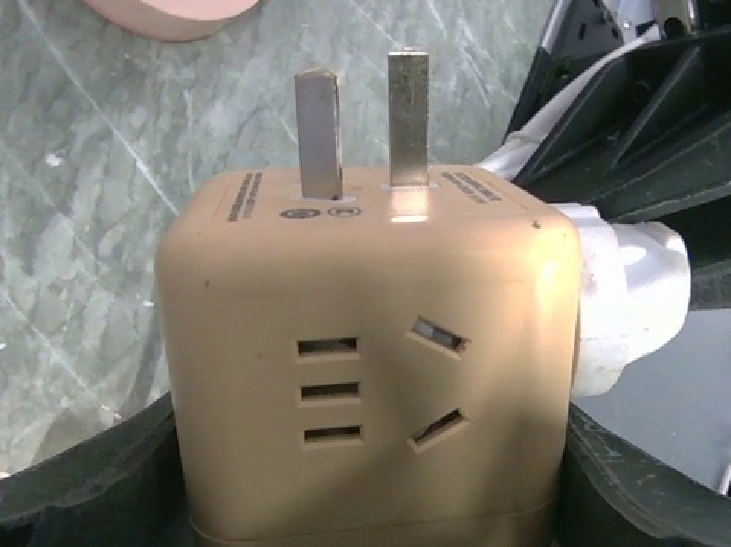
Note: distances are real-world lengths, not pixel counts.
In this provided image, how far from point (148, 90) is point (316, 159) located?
0.226m

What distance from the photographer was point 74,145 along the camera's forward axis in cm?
27.6

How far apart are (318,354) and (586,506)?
0.133 feet

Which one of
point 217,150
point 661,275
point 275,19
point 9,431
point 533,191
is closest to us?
point 661,275

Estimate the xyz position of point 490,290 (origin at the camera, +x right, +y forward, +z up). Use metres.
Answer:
(0.016, 0.085, -0.002)

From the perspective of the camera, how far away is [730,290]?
0.136 m

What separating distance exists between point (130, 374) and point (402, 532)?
21.9cm

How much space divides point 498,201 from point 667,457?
608mm

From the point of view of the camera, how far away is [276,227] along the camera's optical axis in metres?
0.086

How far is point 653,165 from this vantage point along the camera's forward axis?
5.18 inches

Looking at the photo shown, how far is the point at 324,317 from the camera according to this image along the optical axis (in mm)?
84

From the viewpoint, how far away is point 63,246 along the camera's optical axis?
271 mm

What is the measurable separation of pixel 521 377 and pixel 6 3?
0.261 meters

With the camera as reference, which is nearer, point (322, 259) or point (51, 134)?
point (322, 259)

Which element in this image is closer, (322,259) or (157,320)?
(322,259)

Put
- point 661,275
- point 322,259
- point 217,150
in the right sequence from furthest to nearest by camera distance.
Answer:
point 217,150 > point 661,275 > point 322,259

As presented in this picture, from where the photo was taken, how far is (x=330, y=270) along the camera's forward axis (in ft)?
0.273

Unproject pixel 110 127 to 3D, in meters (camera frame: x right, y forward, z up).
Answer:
(-0.106, 0.285, 0.061)

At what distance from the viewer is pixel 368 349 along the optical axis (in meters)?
0.086

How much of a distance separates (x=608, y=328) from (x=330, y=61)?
0.963 feet

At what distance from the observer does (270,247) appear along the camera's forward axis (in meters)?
0.083

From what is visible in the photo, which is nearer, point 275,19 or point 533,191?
point 533,191

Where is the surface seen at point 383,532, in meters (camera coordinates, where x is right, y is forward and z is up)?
(0.003, 0.094, -0.038)
